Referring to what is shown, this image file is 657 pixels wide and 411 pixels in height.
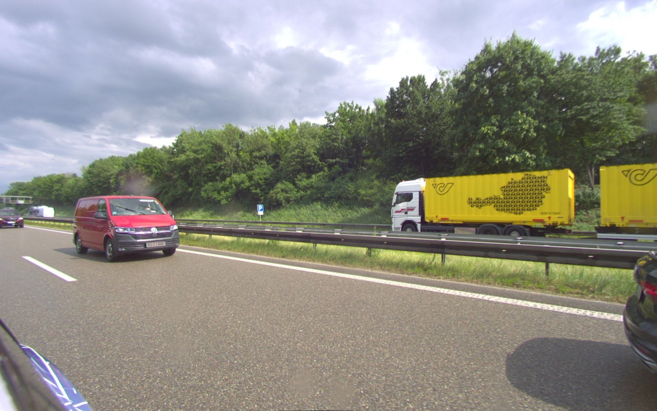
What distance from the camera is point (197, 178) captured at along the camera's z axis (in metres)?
65.7

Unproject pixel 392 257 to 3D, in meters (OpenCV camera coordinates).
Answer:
(1.76, 1.32, 8.73)

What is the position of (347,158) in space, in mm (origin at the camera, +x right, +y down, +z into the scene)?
(3595, -6629, 50215)

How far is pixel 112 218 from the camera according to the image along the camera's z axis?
35.2 feet

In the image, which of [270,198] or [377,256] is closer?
[377,256]

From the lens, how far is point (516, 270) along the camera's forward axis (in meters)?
6.98

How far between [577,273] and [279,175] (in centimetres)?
5234

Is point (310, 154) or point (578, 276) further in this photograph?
point (310, 154)

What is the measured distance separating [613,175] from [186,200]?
68.7 meters

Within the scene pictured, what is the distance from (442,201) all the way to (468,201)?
1.52m

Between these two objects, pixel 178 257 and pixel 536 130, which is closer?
pixel 178 257

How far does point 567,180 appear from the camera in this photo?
1675cm

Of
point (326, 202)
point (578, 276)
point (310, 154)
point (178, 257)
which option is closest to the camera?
point (578, 276)

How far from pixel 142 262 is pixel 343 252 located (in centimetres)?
591

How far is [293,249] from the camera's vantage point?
10.2 m

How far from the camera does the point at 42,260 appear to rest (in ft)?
33.8

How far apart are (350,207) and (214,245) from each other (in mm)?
30015

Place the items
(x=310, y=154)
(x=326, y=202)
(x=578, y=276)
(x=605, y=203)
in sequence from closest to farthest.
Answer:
(x=578, y=276)
(x=605, y=203)
(x=326, y=202)
(x=310, y=154)

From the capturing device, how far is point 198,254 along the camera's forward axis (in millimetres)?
11178

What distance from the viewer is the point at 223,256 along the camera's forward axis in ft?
34.8

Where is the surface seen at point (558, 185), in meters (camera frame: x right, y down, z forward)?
(11.71, -0.89, 17.01)

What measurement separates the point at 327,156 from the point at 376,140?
7852mm

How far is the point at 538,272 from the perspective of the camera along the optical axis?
6.66 meters
